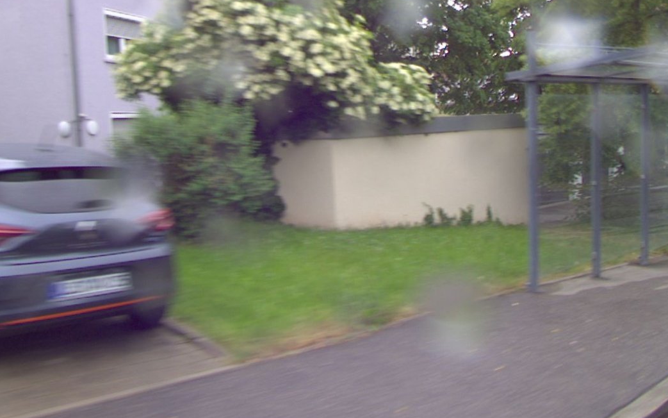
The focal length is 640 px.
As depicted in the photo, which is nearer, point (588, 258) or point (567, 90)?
point (588, 258)

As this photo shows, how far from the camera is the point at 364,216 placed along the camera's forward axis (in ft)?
35.3

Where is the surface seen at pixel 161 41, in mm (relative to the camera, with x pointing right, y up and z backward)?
(-2689, 2514, -9653)

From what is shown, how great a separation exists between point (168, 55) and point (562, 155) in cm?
773

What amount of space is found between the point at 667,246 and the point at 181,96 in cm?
807

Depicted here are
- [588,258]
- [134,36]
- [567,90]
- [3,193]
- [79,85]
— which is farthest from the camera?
[79,85]

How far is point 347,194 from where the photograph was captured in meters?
10.5

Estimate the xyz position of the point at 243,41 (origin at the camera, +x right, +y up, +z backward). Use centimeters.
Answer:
(-132, 233, -907)

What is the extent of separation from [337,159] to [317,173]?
0.56 m

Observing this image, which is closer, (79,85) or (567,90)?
(567,90)

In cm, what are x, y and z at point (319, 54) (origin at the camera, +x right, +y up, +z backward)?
(-20, 216, -915)

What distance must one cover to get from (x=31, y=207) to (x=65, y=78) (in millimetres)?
13966

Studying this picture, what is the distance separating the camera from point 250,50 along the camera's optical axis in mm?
9110

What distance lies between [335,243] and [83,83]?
1121 centimetres

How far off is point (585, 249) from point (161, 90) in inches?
264

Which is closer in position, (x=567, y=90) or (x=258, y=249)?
(x=258, y=249)

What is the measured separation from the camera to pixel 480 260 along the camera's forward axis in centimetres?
765

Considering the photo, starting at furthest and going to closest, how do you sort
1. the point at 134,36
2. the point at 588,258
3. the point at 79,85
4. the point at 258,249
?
the point at 79,85 > the point at 134,36 > the point at 588,258 > the point at 258,249

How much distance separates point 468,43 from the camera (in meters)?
23.8

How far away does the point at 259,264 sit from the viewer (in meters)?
6.81

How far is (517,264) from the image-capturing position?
7660 millimetres

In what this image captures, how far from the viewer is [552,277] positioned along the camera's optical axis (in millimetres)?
7615

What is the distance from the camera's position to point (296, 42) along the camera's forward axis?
9.03 metres
